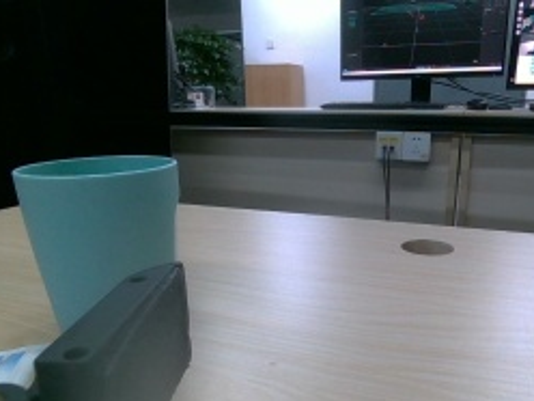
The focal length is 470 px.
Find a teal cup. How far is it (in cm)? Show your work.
Location: (97, 201)
Endpoints: (33, 251), (175, 215)
Apparent size = √((175 − 33)² + (251 − 215)²) = 146 px
True size ≈ 7.5 cm
Depth = focal length × true size ÷ apparent size = 470 × 7.5 ÷ 146 = 24.1 cm
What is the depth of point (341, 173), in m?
1.530
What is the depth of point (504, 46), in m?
1.558
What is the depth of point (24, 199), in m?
0.235
